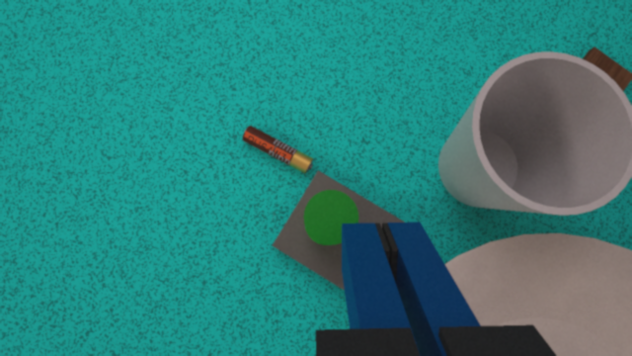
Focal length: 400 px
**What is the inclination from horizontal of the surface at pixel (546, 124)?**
82 deg

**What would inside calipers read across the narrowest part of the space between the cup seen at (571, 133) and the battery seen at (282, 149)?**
0.076 m

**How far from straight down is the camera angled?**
10 deg

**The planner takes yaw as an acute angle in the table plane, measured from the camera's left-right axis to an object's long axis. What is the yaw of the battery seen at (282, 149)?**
28 deg

